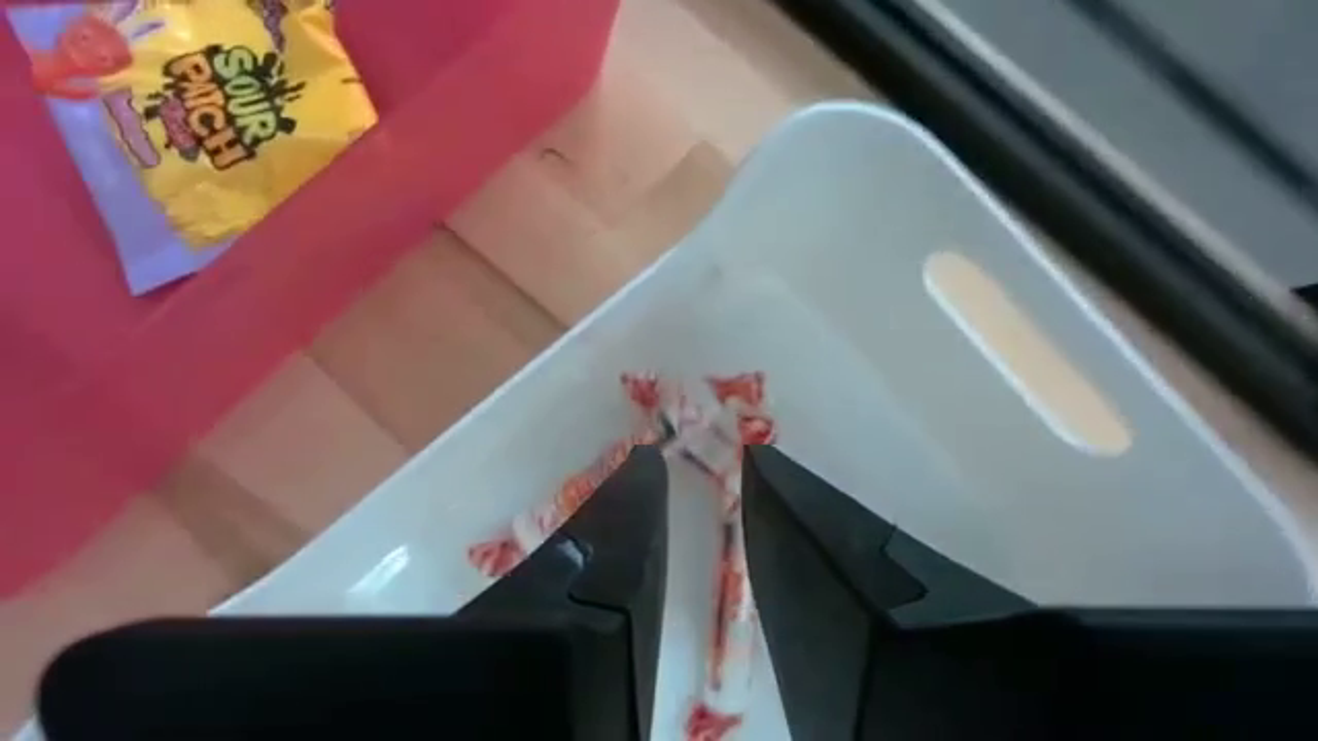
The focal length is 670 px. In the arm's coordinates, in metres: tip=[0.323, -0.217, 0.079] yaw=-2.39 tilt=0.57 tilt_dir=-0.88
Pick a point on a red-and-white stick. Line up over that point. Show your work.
Red-and-white stick: at (721, 587)
Spot straight below the gripper: (685, 493)
Gap right in the image ≈ 0.009 m
Gap up in the image ≈ -0.024 m
Image right, in the arm's axes = (cos(yaw), sin(yaw)) = (cos(-2.39), sin(-2.39)) = (-0.731, -0.683)
Image up, in the arm's axes = (-sin(yaw), cos(yaw)) = (0.683, -0.731)
Move = gap right * image right + gap up * image up = 0.009 * (-0.731, -0.683) + (-0.024) * (0.683, -0.731) = (-0.023, 0.011) m
Target = tip + move = (0.323, -0.217) + (-0.023, 0.011) = (0.300, -0.206) m
Length of the move = sqrt((-0.023)^2 + 0.011^2) = 0.025 m
Lined up before the move (within 0.02 m)? 0.025 >= 0.02, so no
